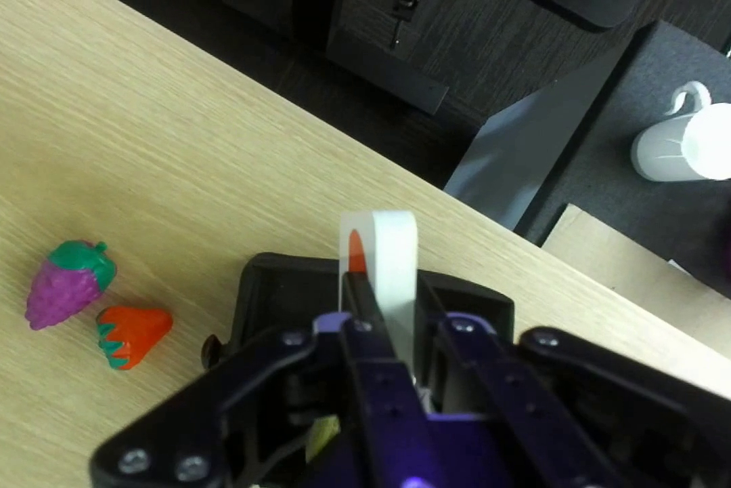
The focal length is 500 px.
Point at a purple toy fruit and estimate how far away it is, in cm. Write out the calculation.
Location: (66, 285)
Edges: (25, 313), (105, 250)
Apparent span = √((105 − 25)² + (313 − 250)²) = 102 px
True span ≈ 6.9 cm
Depth = focal length × true span ÷ apparent span = 500 × 6.9 ÷ 102 = 33.8 cm
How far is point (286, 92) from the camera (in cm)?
116.7
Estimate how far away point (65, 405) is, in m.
0.375
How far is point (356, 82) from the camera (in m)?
1.161
